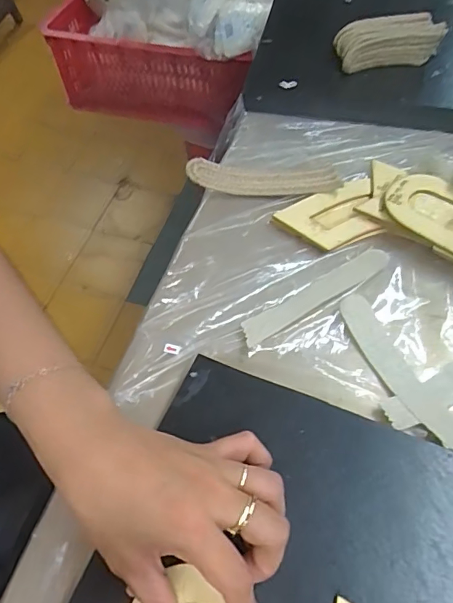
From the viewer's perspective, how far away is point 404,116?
0.508m

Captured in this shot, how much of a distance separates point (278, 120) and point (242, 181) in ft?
0.338

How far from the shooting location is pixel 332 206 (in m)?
0.443

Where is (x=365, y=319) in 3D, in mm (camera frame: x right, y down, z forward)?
(108, 14, 381)

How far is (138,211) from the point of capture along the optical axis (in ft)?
4.903

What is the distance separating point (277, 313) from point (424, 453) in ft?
0.477

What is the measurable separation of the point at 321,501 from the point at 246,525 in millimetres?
68

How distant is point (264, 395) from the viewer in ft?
1.091

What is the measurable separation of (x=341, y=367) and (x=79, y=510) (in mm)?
208

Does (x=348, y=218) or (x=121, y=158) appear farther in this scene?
(x=121, y=158)

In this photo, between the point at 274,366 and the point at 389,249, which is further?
the point at 389,249

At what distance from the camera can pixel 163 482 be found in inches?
9.50

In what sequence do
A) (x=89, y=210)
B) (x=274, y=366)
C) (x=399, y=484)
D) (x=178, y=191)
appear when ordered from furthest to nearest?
1. (x=89, y=210)
2. (x=178, y=191)
3. (x=274, y=366)
4. (x=399, y=484)

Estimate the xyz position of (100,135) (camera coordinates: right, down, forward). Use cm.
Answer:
(-41.8, -55.1, 160.7)

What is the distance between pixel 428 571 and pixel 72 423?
0.699 ft

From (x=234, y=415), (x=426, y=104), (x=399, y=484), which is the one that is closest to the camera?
(x=399, y=484)

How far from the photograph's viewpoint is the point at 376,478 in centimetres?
29.7

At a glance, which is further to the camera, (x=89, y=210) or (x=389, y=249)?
(x=89, y=210)

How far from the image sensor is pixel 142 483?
0.791ft

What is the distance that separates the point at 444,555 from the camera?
27.5 centimetres

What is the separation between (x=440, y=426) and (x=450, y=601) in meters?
0.107

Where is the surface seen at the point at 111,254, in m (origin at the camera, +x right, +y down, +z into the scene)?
(-0.330, -0.136, 1.388)

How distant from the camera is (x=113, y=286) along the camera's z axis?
135.3cm
